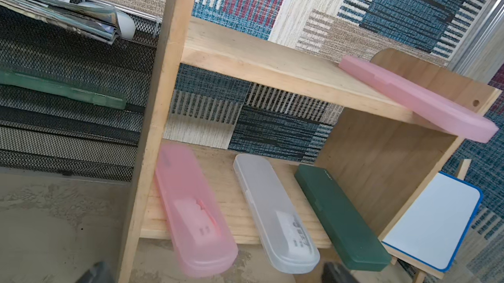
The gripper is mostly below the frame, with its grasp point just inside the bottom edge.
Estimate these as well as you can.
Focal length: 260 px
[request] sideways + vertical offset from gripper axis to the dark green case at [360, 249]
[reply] 20.3cm to the right / 23.0cm down
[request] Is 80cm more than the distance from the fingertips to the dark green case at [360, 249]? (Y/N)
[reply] Y
